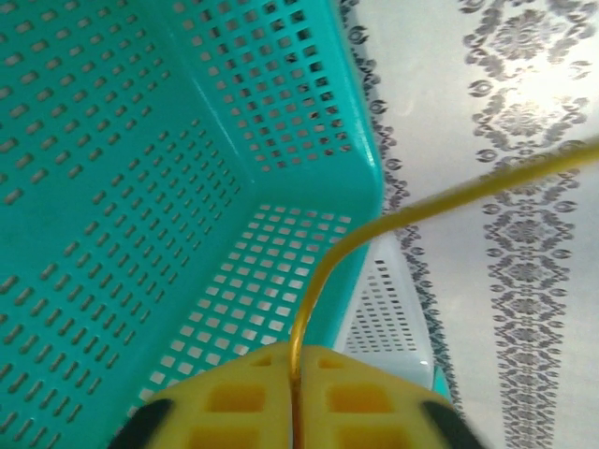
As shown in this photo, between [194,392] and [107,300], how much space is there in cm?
16.4

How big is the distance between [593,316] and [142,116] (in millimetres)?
466

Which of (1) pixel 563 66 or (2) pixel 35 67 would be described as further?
(1) pixel 563 66

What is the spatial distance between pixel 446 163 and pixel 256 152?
6.51 inches

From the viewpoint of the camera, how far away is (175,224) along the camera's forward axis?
24.5cm

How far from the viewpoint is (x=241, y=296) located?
246 millimetres

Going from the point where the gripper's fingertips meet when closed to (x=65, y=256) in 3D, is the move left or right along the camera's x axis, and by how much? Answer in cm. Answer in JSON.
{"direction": "left", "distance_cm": 11.8}

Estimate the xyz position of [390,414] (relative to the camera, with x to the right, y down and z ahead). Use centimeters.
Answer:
(1.6, 3.1, 6.1)

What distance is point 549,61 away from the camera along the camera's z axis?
0.238 meters

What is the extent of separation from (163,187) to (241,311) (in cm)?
9.4

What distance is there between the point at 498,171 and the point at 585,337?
0.251 metres

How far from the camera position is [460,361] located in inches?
21.47

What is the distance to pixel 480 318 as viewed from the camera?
1.497 feet

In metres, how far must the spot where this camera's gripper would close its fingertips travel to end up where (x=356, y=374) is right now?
0.023

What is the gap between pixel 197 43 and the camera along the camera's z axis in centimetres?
24.0

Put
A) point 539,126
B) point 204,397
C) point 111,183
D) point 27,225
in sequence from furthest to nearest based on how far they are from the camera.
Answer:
point 539,126 → point 111,183 → point 27,225 → point 204,397

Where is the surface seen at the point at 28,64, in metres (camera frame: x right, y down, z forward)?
(-0.126, -0.078, 0.173)

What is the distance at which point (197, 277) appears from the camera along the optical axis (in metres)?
0.257

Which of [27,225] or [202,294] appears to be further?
[202,294]

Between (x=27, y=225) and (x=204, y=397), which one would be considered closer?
(x=204, y=397)

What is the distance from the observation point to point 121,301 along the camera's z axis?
0.213 metres

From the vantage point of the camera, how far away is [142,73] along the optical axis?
0.742ft

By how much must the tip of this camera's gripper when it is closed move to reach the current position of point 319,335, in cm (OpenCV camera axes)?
(1.5, 2.9, 12.2)

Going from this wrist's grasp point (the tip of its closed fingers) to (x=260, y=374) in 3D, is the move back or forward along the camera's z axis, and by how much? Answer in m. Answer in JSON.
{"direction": "back", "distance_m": 0.020}

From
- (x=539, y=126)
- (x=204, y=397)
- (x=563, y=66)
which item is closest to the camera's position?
(x=204, y=397)

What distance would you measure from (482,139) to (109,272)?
286 mm

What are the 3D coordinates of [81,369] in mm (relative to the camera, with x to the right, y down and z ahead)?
(-113, 76, 194)
